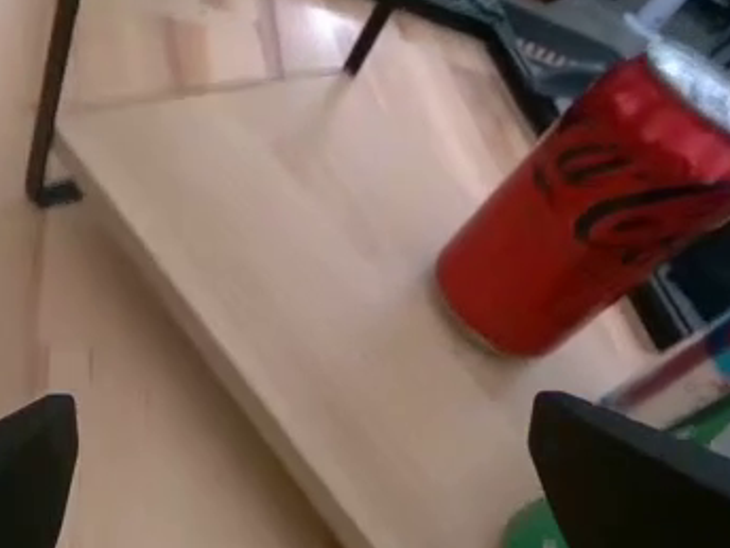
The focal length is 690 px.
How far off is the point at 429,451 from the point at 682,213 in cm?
12.1

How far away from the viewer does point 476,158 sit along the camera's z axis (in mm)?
520

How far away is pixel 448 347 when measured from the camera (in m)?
0.301

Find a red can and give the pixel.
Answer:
[593,200]

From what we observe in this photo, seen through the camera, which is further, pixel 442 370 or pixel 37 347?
pixel 442 370

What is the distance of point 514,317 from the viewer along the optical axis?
298mm

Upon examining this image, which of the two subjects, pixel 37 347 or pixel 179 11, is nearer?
pixel 37 347

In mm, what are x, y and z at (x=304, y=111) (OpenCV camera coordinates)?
(-32, -84, 359)

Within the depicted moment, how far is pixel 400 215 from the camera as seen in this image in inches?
13.51

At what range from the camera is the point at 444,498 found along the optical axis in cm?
24.7

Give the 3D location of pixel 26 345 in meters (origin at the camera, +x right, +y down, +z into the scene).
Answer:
(-0.128, 0.027, 0.243)

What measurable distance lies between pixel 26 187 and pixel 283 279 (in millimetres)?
123

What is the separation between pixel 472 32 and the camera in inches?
26.18

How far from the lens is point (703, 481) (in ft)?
0.260

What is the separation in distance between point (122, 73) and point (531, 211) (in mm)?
241

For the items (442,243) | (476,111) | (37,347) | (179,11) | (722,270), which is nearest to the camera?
(37,347)

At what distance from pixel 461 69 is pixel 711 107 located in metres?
0.385

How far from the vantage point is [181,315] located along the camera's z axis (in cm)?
24.3

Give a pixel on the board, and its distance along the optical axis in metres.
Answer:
(315,277), 0.283 metres
